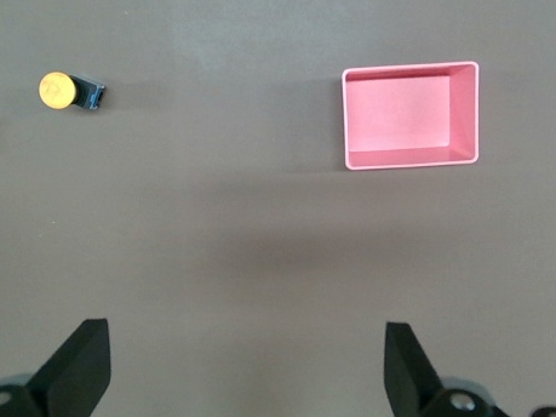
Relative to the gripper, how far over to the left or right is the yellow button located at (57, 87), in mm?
Roughly 226 millimeters to the left for the yellow button located at (57, 87).
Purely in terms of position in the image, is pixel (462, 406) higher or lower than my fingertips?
Pixel (462, 406) is lower in the image.
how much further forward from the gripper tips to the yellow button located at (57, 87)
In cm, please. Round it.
Close to 35 centimeters.
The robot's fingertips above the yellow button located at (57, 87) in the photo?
No.
